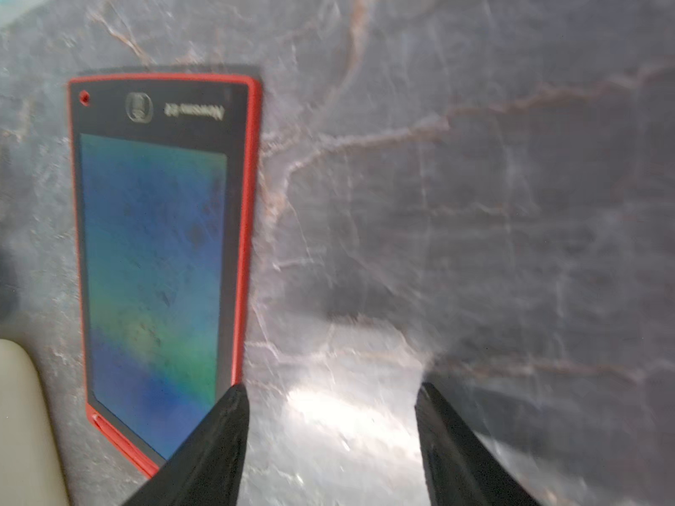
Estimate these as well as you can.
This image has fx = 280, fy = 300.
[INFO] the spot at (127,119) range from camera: 0.144 m
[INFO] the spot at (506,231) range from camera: 0.081 m
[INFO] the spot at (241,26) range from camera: 0.110 m
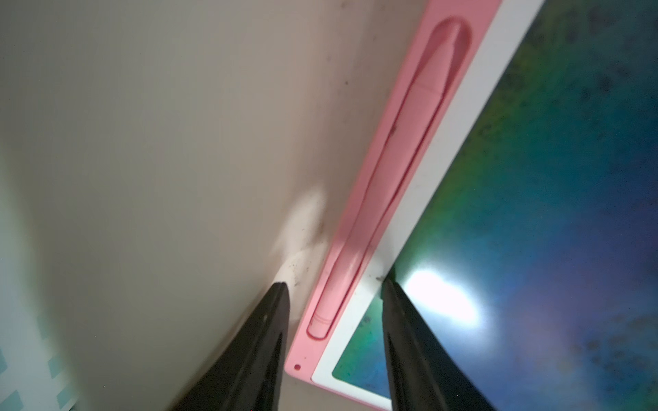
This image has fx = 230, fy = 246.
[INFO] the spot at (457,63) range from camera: 0.066 m
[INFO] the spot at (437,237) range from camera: 0.085 m
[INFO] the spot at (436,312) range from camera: 0.096 m
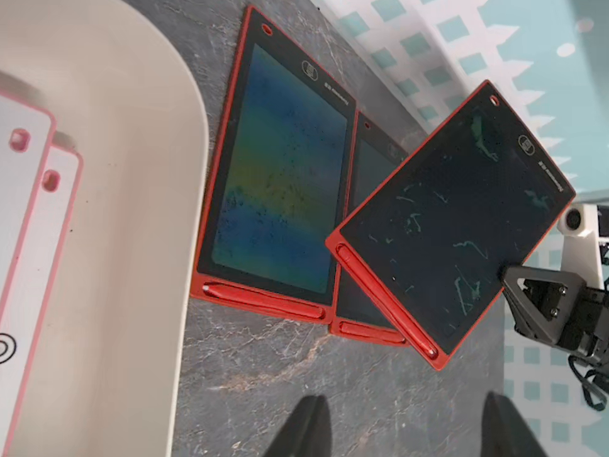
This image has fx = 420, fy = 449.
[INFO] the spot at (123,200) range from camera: 0.267 m
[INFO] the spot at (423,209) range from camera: 0.360 m
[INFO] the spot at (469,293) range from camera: 0.354 m
